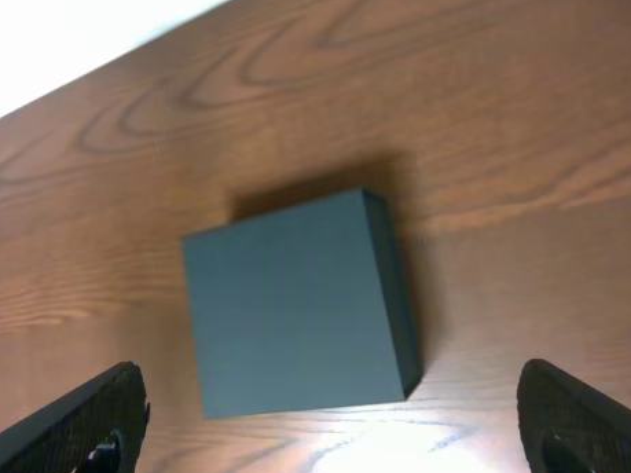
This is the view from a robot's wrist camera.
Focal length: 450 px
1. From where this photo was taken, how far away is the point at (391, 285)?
15.9 inches
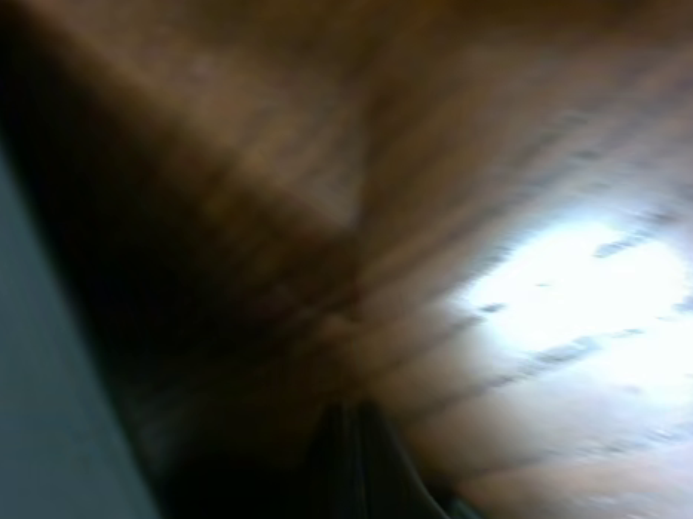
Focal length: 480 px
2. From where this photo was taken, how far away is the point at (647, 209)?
2.8 inches
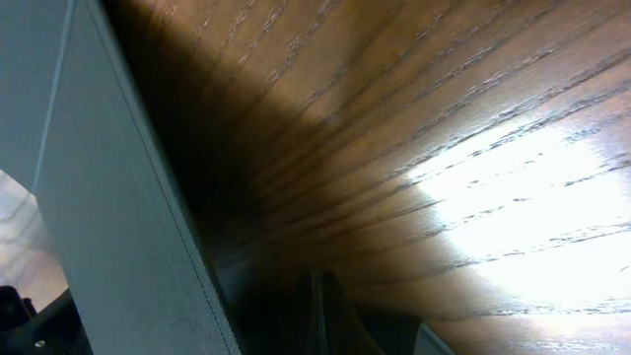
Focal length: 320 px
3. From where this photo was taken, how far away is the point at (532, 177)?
3.0 inches
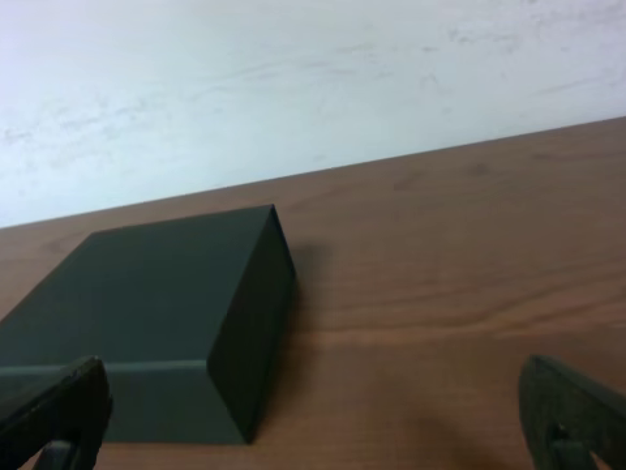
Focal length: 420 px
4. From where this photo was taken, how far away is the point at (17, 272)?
22.5 inches
